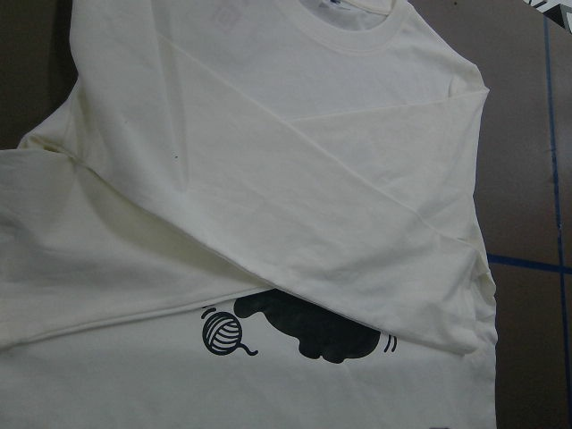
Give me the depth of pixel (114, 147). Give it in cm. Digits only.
29.0

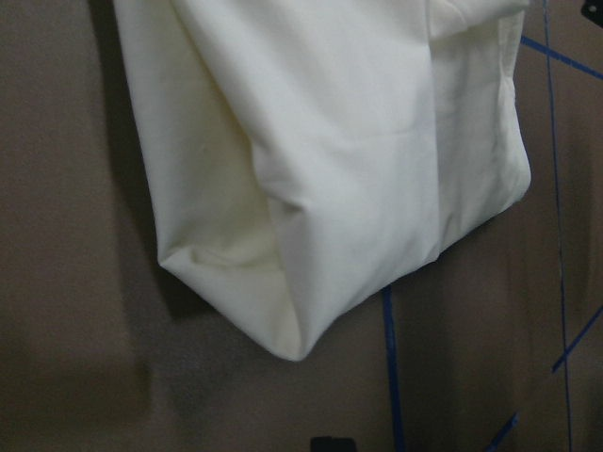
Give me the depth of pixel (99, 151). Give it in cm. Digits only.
15.1

